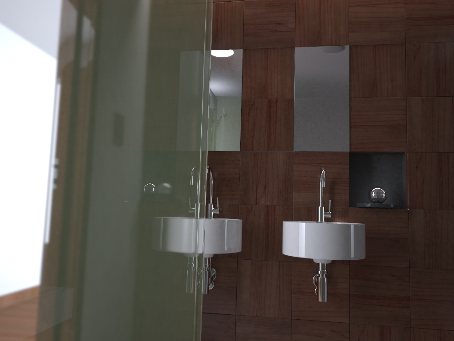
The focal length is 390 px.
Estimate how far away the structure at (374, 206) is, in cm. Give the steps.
Edge pixels: (356, 205), (398, 206)
True span ≈ 23.6 cm
Span in the image = √((398 - 356)² + (206 - 205)²) = 42 px
Distance from the camera = focal length × true span / span in the image = 390 × 23.6 / 42 = 219.1 cm
